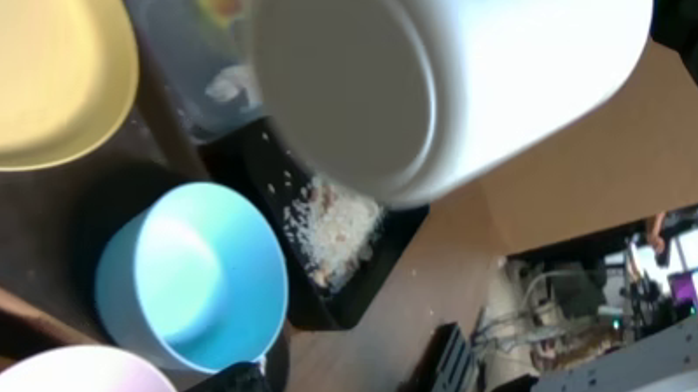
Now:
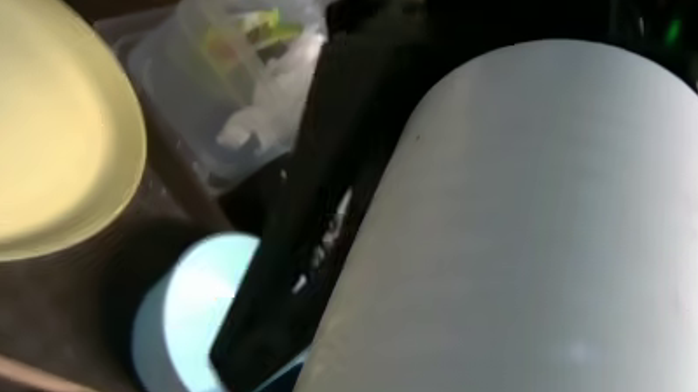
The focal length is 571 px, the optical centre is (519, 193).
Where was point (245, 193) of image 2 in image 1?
[226, 149]
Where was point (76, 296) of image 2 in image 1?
[46, 222]
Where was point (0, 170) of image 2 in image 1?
out of view
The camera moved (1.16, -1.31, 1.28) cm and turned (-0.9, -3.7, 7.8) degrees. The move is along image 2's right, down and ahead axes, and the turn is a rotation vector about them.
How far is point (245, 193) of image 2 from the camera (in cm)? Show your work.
In image 1: (226, 149)
Lens distortion: small
With the camera's turn undone = (226, 149) rotated by (0.9, 3.7, -7.8) degrees = (267, 178)
Parallax in x = 267 − 245 = 22 px
Pixels from centre = 267 − 519 = -252 px
Depth = (focal length × move right − pixels from centre × move ahead) ÷ parallax = (571 × 1.16 − (-252) × 1.28) ÷ 22 = (662.36 − (-322.56)) ÷ 22 = 984.92 ÷ 22 = 44.8 cm
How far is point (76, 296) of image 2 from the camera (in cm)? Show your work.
In image 1: (46, 222)
Lens distortion: too large to triangulate
Estimated depth ≈ 31.2 cm
